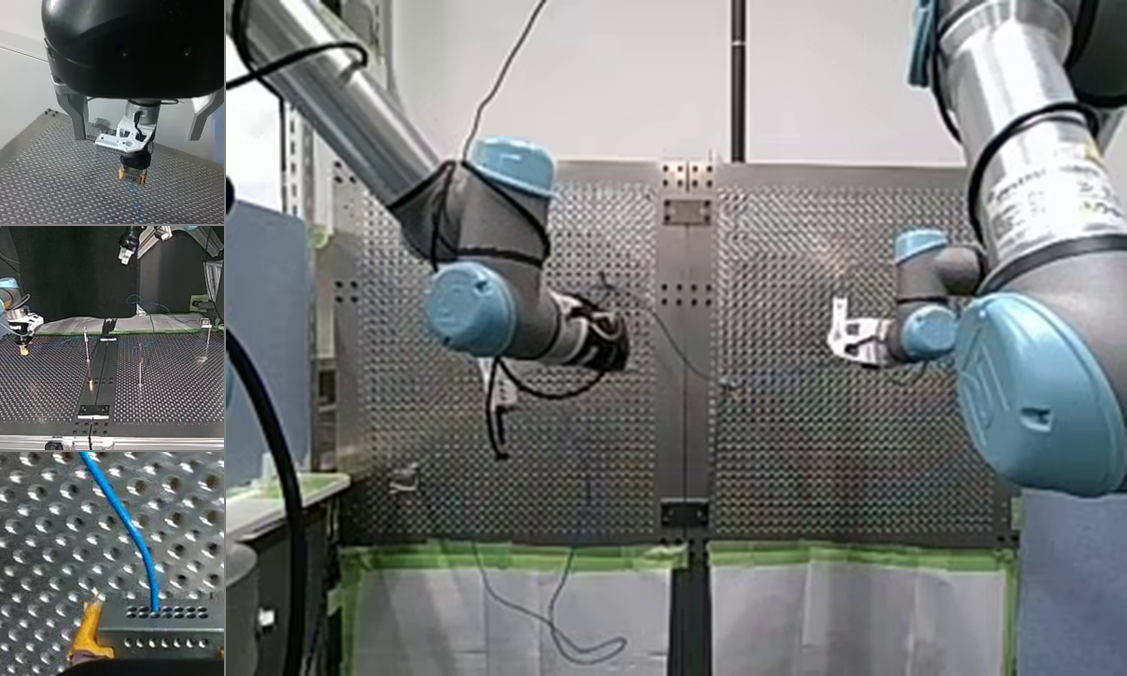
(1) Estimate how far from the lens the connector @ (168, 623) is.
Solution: Approximately 0.120 m
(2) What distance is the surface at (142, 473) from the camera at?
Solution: Approximately 0.213 m
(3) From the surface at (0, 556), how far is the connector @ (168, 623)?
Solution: Approximately 0.168 m
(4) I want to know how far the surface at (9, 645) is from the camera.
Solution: Approximately 0.296 m
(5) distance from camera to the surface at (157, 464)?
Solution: Approximately 0.209 m
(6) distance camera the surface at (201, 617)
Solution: Approximately 0.124 m
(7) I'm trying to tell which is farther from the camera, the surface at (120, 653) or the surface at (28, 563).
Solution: The surface at (28, 563)
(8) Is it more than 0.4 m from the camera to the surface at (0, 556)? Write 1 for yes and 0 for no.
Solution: 0
